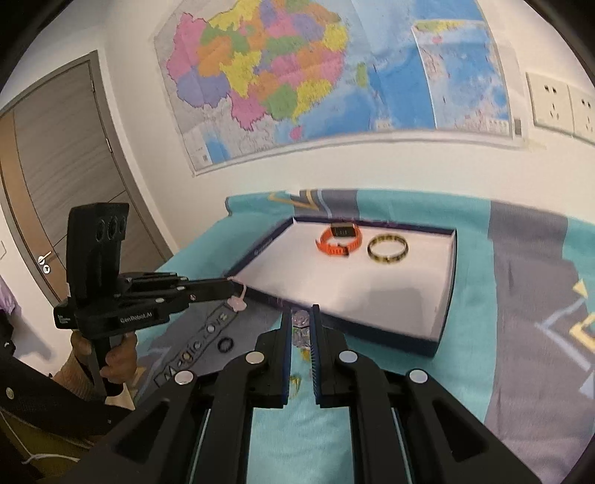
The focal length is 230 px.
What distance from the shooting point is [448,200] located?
12.39 inches

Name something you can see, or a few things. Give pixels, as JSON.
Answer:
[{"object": "door", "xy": [56, 179]}, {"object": "small black ring", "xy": [225, 344]}, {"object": "clear crystal bead bracelet", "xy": [300, 320]}, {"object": "yellow ring", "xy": [296, 382]}]

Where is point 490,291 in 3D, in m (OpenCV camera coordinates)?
(0.227, 0.040, 0.198)

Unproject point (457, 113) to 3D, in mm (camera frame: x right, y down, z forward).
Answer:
(241, -219, 232)

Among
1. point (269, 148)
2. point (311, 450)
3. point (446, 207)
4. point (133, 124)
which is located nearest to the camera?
point (311, 450)

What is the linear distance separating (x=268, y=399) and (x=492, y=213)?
400 mm

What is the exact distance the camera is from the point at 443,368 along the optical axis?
0.16 metres

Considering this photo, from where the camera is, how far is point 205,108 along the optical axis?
0.52 m

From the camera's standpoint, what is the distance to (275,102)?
0.40 metres

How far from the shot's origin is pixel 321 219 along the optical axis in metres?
0.40

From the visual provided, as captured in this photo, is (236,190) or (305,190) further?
(236,190)

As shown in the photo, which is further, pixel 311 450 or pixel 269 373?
pixel 311 450

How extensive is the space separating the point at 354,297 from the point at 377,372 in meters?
0.20

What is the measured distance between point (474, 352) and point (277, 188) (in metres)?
0.53

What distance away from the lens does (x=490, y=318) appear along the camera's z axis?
174 mm

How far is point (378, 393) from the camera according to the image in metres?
0.06

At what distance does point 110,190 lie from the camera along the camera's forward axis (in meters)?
0.99

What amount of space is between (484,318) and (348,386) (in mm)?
214
